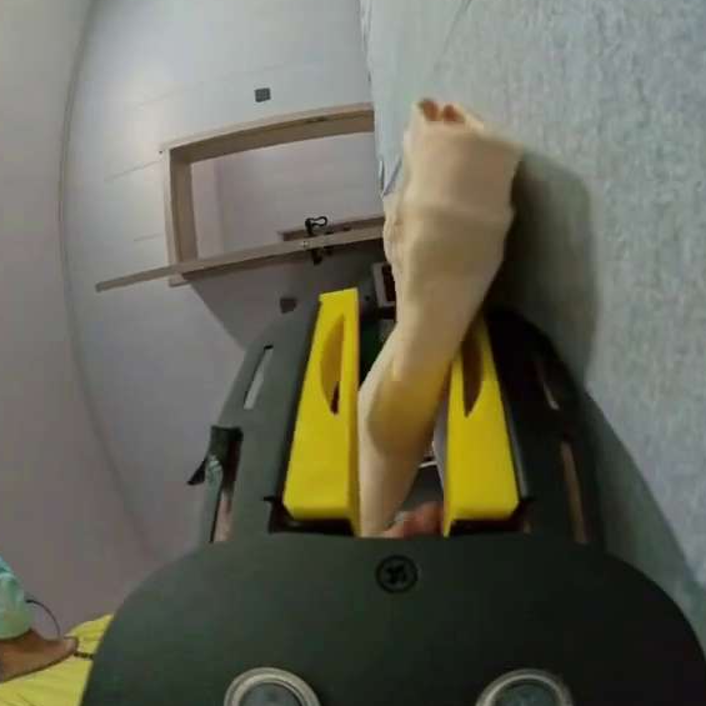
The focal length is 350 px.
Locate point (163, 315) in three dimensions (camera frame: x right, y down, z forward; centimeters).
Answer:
(-145.9, -25.0, 248.0)

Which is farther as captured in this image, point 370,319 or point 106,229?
point 106,229

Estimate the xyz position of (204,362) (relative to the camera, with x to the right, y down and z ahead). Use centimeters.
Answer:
(-111.8, 9.1, 253.0)

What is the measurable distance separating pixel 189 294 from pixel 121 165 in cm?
134.3

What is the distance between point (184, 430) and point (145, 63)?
3179mm

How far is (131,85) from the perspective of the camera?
2187mm

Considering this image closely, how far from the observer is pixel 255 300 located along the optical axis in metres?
2.42

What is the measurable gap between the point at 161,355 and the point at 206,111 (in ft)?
6.42

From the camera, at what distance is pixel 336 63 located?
7.116 feet

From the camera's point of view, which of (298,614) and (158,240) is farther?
(158,240)

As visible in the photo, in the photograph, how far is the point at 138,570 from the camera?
280.5cm

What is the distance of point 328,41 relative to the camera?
2115mm

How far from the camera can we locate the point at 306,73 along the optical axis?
2203 mm

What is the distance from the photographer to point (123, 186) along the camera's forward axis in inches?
94.21

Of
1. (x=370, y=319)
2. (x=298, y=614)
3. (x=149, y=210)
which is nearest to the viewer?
(x=298, y=614)

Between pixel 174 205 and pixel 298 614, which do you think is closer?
pixel 298 614

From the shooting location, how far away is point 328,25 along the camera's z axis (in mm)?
2072

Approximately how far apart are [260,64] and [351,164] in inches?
45.91

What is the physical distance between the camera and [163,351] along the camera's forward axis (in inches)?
99.56

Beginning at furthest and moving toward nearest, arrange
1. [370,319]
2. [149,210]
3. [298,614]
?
[149,210], [370,319], [298,614]

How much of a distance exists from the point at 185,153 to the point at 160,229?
648 millimetres

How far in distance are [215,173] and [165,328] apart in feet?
4.42

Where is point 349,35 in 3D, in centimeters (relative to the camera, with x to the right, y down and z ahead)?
(-13.2, -253.4, 209.6)
